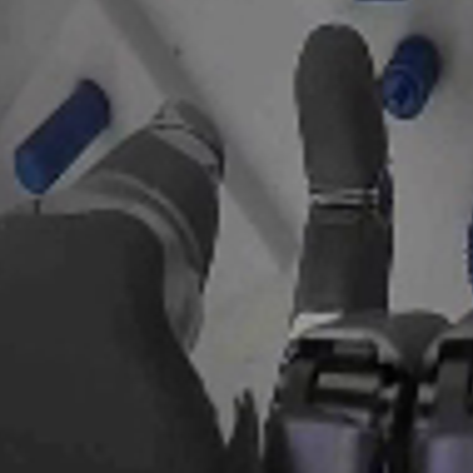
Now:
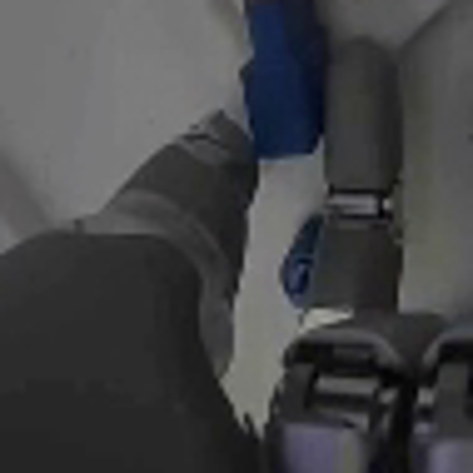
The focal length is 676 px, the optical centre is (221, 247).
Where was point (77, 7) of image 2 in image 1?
out of view
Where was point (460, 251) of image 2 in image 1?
out of view
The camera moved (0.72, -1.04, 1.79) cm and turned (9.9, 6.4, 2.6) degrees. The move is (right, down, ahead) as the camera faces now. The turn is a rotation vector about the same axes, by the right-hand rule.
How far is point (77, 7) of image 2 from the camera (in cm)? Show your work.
Match in image 1: out of view, so can't triangulate
Estimated depth ≈ 16.9 cm
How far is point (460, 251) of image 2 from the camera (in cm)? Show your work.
Match in image 1: out of view, so can't triangulate
Estimated depth ≈ 15.2 cm
